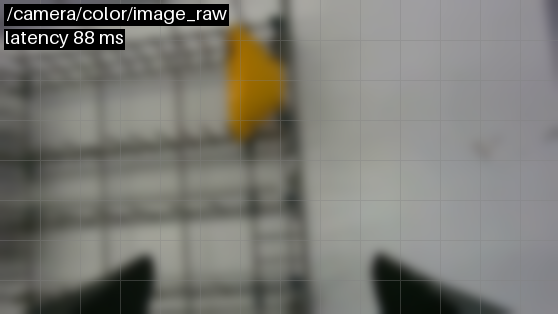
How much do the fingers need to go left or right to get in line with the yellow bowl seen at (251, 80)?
0.5 inches to the left
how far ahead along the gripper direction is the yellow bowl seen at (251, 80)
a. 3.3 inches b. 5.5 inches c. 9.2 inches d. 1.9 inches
c
